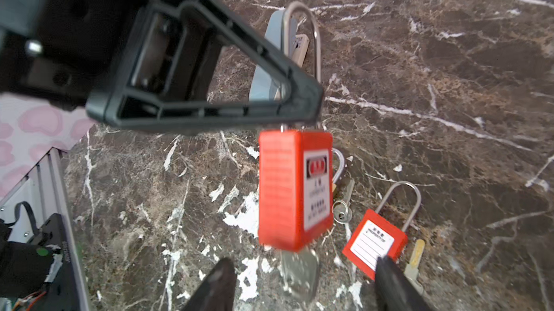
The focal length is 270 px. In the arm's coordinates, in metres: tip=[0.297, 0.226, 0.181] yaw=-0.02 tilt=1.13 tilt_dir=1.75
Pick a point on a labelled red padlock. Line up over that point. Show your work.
Labelled red padlock: at (295, 151)
Where the gripper would land: (382, 301)
Gap right in the picture ≈ 0.004 m
Gap up in the picture ≈ 0.038 m
Picture right, in the arm's axes = (cos(yaw), sin(yaw)) = (cos(-0.02), sin(-0.02)) = (1.000, -0.020)
Picture up, in the arm's axes = (-sin(yaw), cos(yaw)) = (0.020, 1.000)
Move = gap right × picture right + gap up × picture up = 0.004 × (1.000, -0.020) + 0.038 × (0.020, 1.000) = (0.005, 0.038) m
New position = tip + move = (0.297, 0.226) + (0.005, 0.038) = (0.302, 0.264) m
Length of the move = √(0.005² + 0.038²) = 0.038 m
Lined up to begin with (within 0.02 m)? 0.038 ≥ 0.02, so no
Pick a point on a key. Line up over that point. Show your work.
Key: at (342, 212)
Where the gripper would land: (382, 301)
Gap right in the picture ≈ -0.026 m
Gap up in the picture ≈ 0.073 m
Picture right, in the arm's axes = (cos(yaw), sin(yaw)) = (cos(-0.02), sin(-0.02)) = (1.000, -0.020)
Picture up, in the arm's axes = (-sin(yaw), cos(yaw)) = (0.020, 1.000)
Move = gap right × picture right + gap up × picture up = -0.026 × (1.000, -0.020) + 0.073 × (0.020, 1.000) = (-0.025, 0.074) m
New position = tip + move = (0.297, 0.226) + (-0.025, 0.074) = (0.272, 0.300) m
Length of the move = √((-0.025)² + 0.074²) = 0.078 m
Lined up to begin with (within 0.02 m)? 0.078 ≥ 0.02, so no
